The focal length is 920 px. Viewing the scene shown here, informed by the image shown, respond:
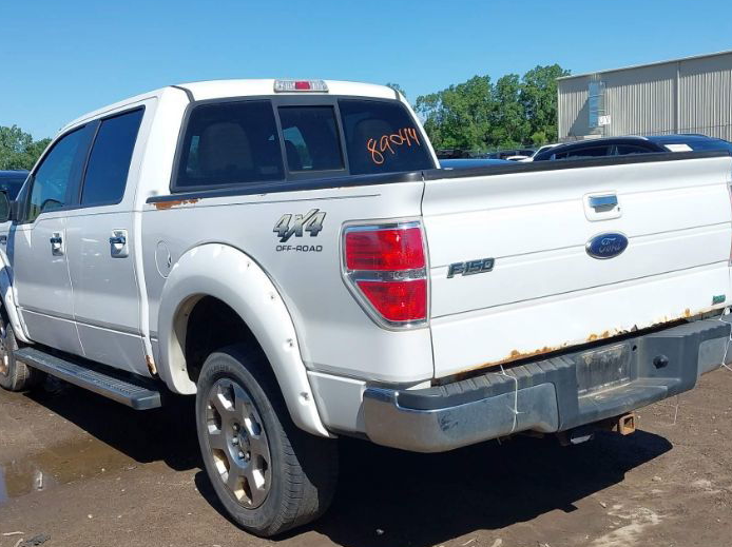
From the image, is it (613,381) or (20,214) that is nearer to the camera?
(613,381)

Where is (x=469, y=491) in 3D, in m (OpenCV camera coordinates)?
(0.55, 1.16, 4.83)

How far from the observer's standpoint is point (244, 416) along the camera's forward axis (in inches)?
168

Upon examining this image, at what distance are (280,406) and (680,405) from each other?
10.9ft

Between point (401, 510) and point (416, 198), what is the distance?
201 centimetres

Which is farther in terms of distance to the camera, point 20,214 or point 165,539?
point 20,214

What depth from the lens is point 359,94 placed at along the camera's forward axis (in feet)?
19.0

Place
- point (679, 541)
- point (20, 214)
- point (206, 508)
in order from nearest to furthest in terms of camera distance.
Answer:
point (679, 541) → point (206, 508) → point (20, 214)

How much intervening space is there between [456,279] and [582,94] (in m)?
69.2

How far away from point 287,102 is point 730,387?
3.71m

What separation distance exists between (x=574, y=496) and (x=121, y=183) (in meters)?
3.00

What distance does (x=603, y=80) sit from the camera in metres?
67.3

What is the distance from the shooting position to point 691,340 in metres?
4.09

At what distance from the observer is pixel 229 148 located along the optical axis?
512 cm

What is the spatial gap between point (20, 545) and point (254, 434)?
1.43 meters

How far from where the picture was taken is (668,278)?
13.8 feet

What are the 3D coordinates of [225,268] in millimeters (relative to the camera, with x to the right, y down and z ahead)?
(-621, -22, 4054)

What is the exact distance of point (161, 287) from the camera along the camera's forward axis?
4673 mm

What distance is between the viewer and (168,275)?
4.57 metres

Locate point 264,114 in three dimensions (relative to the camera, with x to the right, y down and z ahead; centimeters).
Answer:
(-58, -91, 532)

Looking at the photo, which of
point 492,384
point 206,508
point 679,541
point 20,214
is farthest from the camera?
point 20,214

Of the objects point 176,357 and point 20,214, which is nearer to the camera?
point 176,357

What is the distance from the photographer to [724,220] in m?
4.43
